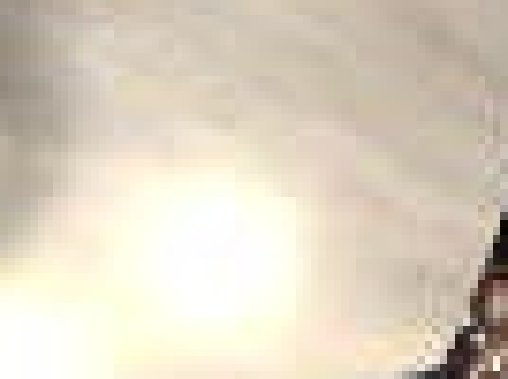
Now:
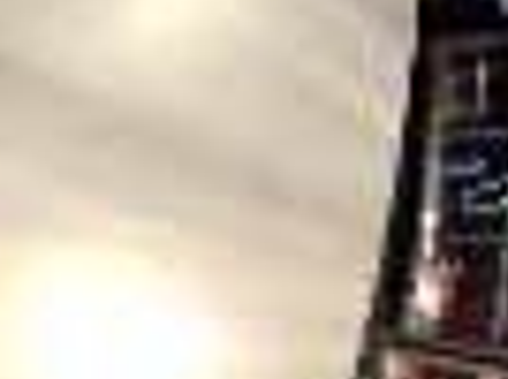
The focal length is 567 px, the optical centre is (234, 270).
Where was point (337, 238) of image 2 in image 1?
[493, 111]
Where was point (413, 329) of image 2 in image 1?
out of view
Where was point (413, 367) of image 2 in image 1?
out of view
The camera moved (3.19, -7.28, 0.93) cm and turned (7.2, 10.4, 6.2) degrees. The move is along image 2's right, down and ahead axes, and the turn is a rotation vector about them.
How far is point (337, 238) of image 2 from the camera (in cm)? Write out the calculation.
In image 1: (493, 111)
Lens distortion: too large to triangulate
Depth by eye ~ 50.9 cm
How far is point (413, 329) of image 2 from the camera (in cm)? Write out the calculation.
In image 1: out of view, so can't triangulate
Depth by eye ~ 204.3 cm
